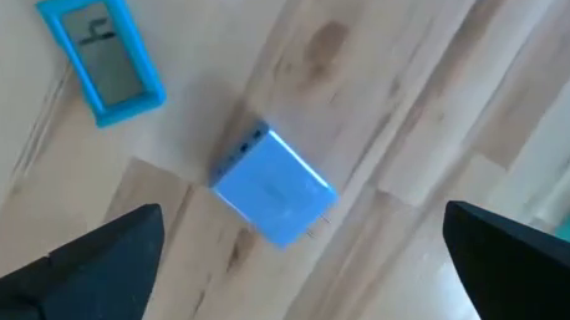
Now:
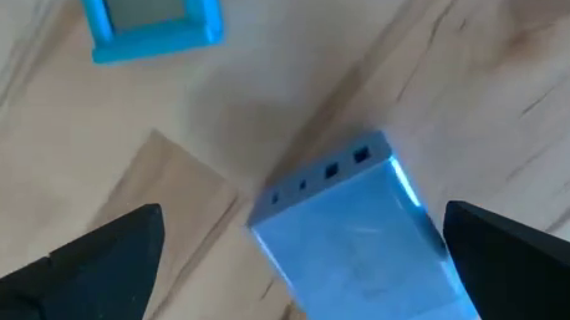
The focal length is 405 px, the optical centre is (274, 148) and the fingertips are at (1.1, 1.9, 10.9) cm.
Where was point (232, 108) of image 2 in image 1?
[178, 133]
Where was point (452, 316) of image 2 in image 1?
[324, 200]
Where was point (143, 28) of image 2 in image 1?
[121, 102]
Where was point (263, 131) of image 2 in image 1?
[197, 142]
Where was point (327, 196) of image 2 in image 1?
[247, 159]
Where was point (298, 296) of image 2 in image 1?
[244, 222]
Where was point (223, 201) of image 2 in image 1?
[183, 189]
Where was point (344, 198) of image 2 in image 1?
[255, 159]
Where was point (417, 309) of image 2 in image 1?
[307, 203]
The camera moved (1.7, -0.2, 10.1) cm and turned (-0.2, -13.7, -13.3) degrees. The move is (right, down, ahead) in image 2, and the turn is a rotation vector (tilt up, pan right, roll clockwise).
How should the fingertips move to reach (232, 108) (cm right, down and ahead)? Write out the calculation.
Same point in image 1: (178, 133)
Lens distortion: small
Without the rotation = (178, 133) rotated by (0.2, 13.7, 13.3) degrees = (282, 122)
Disparity in x = 282 - 232 = 50 px
Pixels from centre = 282 - 274 = 8 px
Depth = (focal length * move right - pixels from centre * move ahead) / disparity = (405 * 1.7 - 8 * 10.1) / 50 = (688.5 - 80.8) / 50 = 607.7 / 50 = 12.2 cm
Right of the camera = (x - centre x) * depth / focal length = (232 - 274) * 12.2 / 405 = -1.3 cm
Down from the camera = (y - centre y) * depth / focal length = (108 - 148) * 12.2 / 405 = -1.2 cm
From the fingertips = (right, down, depth) - fingertips = (-1.3, -1.2, 12.2) - (1.1, 1.9, 10.9) = (-2.4, -3.1, 1.3) cm
Would closing now pinch that exact spot? no
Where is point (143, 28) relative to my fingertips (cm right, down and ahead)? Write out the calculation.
Same point in image 1: (121, 102)
Lens distortion: small
Without the rotation = (121, 102) rotated by (0.2, 13.7, 13.3) degrees = (237, 82)
Disparity in x = 237 - 143 = 94 px
Pixels from centre = 237 - 274 = -37 px
Depth = (focal length * move right - pixels from centre * move ahead) / disparity = (405 * 1.7 - (-37) * 10.1) / 94 = (688.5 - (-373.7)) / 94 = 1062.2 / 94 = 11.3 cm
Right of the camera = (x - centre x) * depth / focal length = (143 - 274) * 11.3 / 405 = -3.7 cm
Down from the camera = (y - centre y) * depth / focal length = (28 - 148) * 11.3 / 405 = -3.3 cm
From the fingertips = (right, down, depth) - fingertips = (-3.7, -3.3, 11.3) - (1.1, 1.9, 10.9) = (-4.8, -5.2, 0.4) cm
Would closing now pinch that exact spot? no
